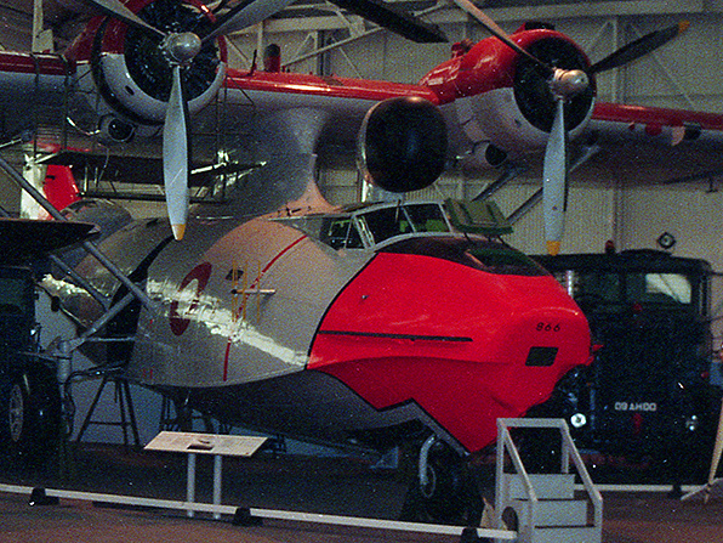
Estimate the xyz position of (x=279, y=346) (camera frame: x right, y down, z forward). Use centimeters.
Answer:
(-67, 61, 988)

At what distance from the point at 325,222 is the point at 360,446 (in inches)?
75.2

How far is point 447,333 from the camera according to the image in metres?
8.65

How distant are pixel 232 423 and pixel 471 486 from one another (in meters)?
3.10

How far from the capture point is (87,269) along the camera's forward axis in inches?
564

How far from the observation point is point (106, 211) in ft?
48.2

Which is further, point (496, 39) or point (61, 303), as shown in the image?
point (61, 303)

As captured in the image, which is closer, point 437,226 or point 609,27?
point 437,226

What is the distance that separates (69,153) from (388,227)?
4.40 meters

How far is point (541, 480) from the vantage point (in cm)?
892

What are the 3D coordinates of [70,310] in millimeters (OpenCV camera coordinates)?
(-3440, 459, 14329)

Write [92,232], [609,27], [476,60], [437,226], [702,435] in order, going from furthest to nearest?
1. [609,27]
2. [702,435]
3. [476,60]
4. [437,226]
5. [92,232]

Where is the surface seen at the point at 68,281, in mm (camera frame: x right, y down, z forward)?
(-3185, 105, 13164)

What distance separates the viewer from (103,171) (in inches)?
562

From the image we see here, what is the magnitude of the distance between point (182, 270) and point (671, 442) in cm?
586

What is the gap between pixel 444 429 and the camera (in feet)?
30.1

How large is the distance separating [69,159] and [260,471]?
13.9 ft

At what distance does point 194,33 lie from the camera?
10562mm

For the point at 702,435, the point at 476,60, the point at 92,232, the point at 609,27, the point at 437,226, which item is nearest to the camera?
the point at 92,232

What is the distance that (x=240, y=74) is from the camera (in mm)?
11759

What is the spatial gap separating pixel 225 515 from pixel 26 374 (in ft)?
14.0

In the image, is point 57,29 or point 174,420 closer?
point 57,29

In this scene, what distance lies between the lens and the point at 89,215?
14566 mm
